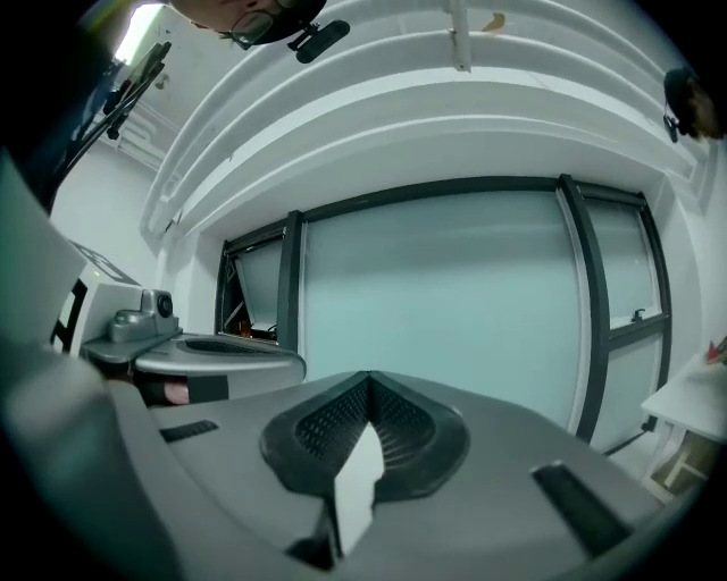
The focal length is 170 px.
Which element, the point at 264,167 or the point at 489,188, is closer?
the point at 489,188

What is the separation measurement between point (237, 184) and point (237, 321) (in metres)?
1.179

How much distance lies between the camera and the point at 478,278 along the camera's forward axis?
0.731 m

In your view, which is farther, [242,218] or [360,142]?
[242,218]

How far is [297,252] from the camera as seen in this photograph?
100.3cm

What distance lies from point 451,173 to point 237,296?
6.182ft

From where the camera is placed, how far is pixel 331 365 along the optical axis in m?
0.920

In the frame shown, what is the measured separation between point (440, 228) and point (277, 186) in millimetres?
876

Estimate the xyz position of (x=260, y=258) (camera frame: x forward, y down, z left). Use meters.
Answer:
(1.278, -0.264, 0.885)

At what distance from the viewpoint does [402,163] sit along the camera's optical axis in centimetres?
67.5

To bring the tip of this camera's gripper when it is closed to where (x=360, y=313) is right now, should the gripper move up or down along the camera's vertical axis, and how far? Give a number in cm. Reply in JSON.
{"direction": "down", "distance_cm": 7.2}

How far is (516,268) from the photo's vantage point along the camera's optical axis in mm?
671

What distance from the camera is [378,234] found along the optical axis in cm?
91.3

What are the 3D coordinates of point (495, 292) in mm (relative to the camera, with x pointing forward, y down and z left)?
(698, 10, -599)

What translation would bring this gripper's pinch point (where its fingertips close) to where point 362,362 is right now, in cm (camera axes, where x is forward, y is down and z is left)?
(76.0, 33.0, 1.8)

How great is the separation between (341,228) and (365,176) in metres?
0.336

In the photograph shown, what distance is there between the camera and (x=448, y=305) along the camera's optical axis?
76.7cm

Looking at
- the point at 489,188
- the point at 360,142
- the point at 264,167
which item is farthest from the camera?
the point at 264,167

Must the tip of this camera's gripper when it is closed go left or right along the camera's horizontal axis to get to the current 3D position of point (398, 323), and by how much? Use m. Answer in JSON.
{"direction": "right", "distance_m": 0.157}

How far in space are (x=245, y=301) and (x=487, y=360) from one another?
1900 mm

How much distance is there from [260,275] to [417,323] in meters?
1.287

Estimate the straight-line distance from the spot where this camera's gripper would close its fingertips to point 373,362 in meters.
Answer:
0.812

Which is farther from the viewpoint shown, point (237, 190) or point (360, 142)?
point (237, 190)

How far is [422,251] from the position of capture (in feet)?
2.729

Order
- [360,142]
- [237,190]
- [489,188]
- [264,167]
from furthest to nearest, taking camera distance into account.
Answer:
[237,190], [264,167], [489,188], [360,142]

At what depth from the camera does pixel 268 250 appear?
4.026ft

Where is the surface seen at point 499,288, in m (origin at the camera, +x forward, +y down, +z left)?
(0.694, -0.006, -0.617)
